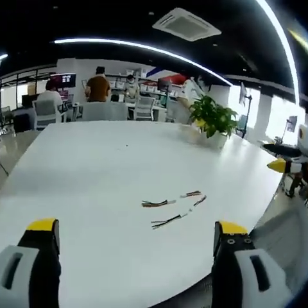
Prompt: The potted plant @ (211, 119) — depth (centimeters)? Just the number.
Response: 78.2

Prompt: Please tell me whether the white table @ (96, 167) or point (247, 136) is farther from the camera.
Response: point (247, 136)

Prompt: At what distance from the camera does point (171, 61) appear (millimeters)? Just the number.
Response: 4770

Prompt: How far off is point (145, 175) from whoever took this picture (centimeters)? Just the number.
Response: 44.2

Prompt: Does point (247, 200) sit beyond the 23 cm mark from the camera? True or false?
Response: true

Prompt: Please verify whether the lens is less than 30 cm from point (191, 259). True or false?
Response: true

